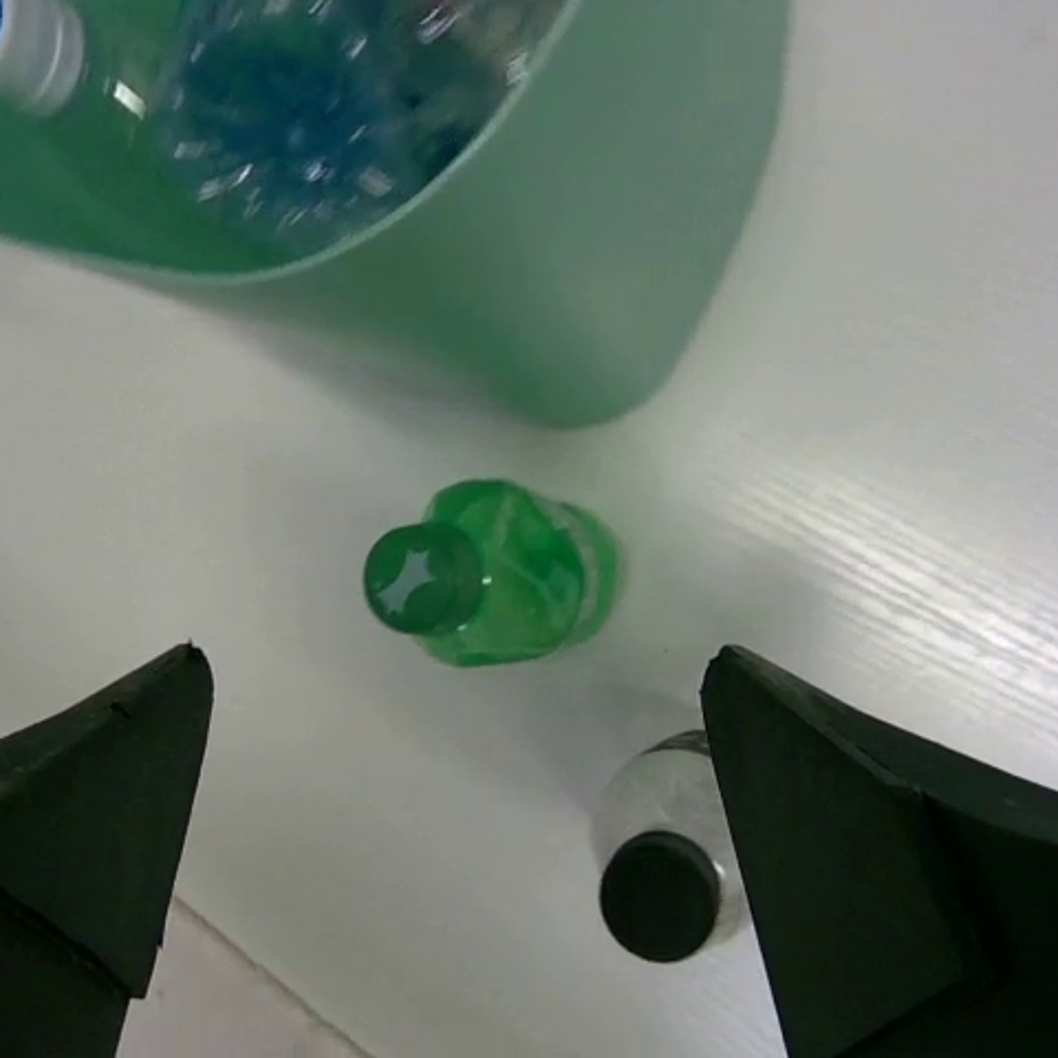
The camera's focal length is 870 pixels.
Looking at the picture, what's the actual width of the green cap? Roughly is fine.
Around 3 cm across.
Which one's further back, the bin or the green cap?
The farther one is the green cap.
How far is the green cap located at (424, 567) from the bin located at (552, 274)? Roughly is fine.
About 8 cm apart.
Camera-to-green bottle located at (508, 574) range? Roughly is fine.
Estimated at 25 cm.
